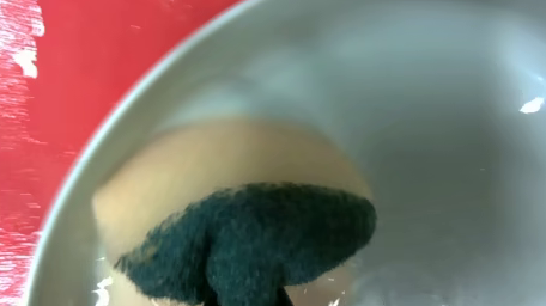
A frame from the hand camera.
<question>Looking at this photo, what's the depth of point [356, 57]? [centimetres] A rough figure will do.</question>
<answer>Around 9 cm.</answer>
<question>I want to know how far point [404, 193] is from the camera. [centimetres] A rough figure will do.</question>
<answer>It's 10 cm away.</answer>
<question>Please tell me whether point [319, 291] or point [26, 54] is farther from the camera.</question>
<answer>Point [319, 291] is deeper.</answer>
